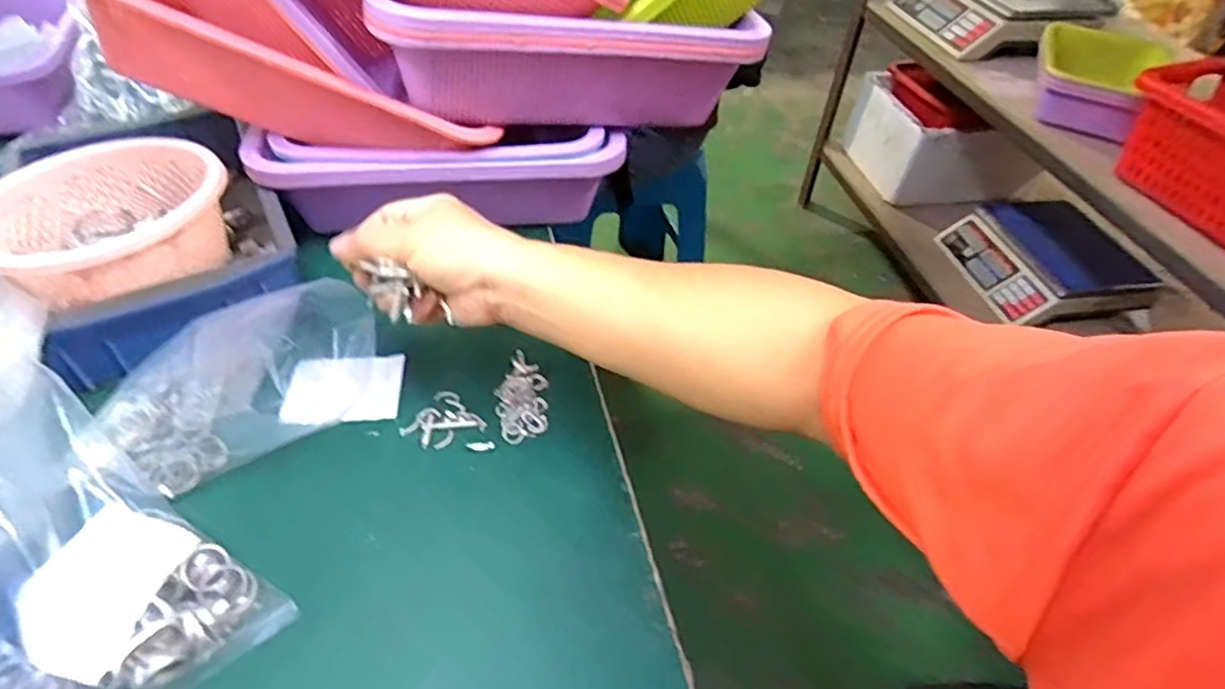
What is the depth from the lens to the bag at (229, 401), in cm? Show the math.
Edge pixels: (93, 425), (375, 324)
Actual size parallel to the image plane ≈ 19.1 cm
Size in the image = sqrt((375 - 93)^2 + (425 - 324)^2) = 300 px
Focal length ≈ 650 px
Depth = focal length * actual size / size in the image = 650 * 19.1 / 300 = 41.4 cm
